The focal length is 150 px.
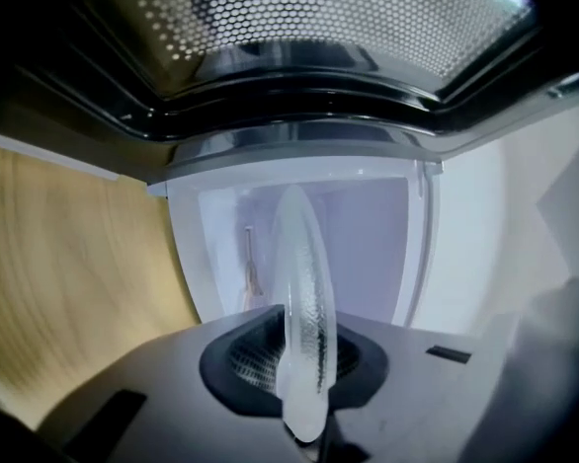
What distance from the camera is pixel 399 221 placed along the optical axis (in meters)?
0.127

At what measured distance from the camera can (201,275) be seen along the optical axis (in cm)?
11.0

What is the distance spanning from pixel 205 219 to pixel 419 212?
189 mm

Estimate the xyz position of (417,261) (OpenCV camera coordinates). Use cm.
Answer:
(12.9, 3.0, 12.3)

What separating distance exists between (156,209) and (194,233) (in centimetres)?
4.7

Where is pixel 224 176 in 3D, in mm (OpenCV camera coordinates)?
(-47, -41, 100)

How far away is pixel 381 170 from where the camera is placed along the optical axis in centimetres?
10.7

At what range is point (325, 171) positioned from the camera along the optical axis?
10.6 cm

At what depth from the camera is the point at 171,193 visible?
0.098 m

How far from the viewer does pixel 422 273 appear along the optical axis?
0.125 meters

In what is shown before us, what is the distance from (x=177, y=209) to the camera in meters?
0.100

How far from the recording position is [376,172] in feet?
0.353

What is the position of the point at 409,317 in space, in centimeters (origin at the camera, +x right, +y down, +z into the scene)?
(14.4, 10.3, 13.6)

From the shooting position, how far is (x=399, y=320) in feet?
0.451

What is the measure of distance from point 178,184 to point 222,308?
0.111 meters
